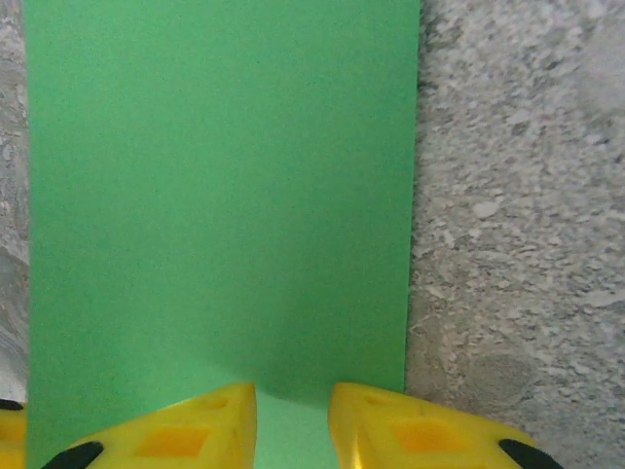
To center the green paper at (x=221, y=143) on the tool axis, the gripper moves 1.8 centimeters left and 5.5 centimeters up.
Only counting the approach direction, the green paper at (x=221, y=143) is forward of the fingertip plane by 1.9 centimeters.
